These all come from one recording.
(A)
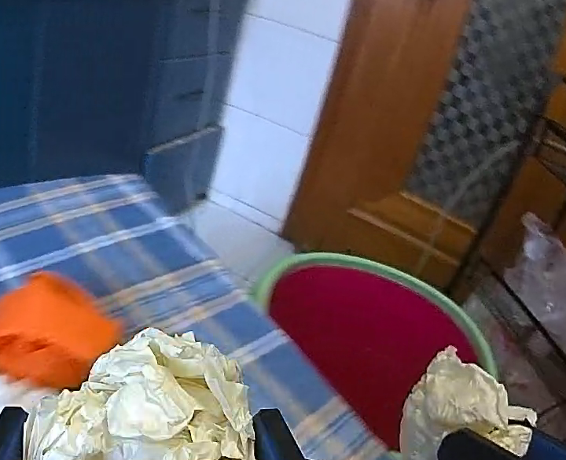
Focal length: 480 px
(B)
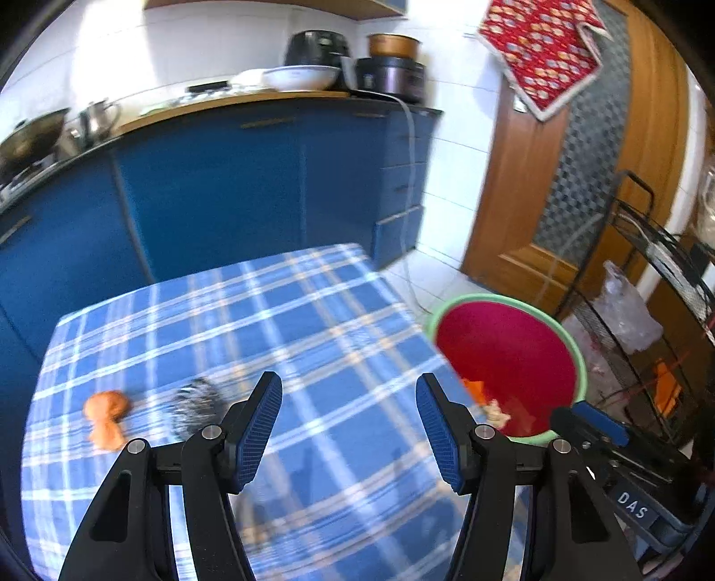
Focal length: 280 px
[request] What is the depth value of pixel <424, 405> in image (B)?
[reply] 10.5cm
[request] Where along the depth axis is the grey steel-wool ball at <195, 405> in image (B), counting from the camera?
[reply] 18.9cm
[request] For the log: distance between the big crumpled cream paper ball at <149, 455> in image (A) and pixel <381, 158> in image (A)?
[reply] 128.6cm
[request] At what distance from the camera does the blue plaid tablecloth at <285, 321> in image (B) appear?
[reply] 31.4cm
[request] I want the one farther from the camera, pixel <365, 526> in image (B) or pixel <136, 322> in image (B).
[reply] pixel <136, 322> in image (B)
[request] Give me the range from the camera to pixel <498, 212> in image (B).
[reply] 103.4cm
